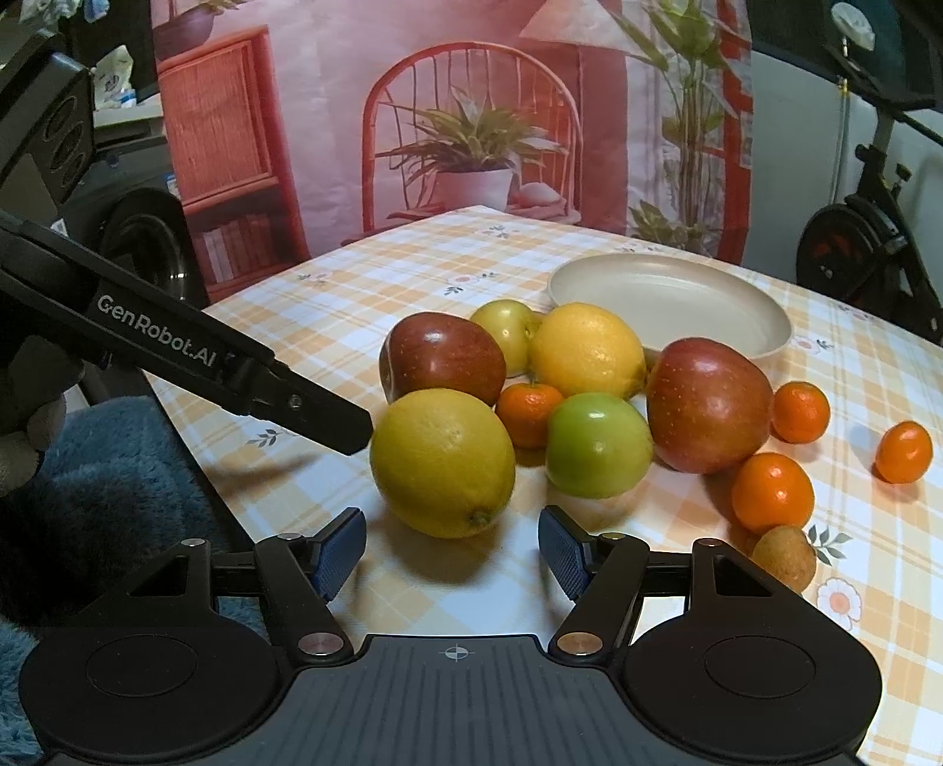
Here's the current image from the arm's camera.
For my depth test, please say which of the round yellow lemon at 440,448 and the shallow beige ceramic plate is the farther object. The shallow beige ceramic plate.
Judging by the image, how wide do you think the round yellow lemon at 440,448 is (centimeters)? Approx. 5 cm.
